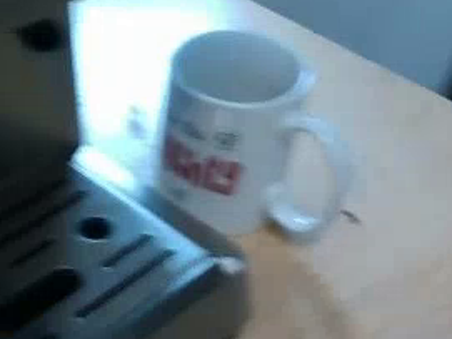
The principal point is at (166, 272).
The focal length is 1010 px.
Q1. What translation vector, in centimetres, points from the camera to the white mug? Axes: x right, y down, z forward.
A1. 4.4, -11.1, 60.7

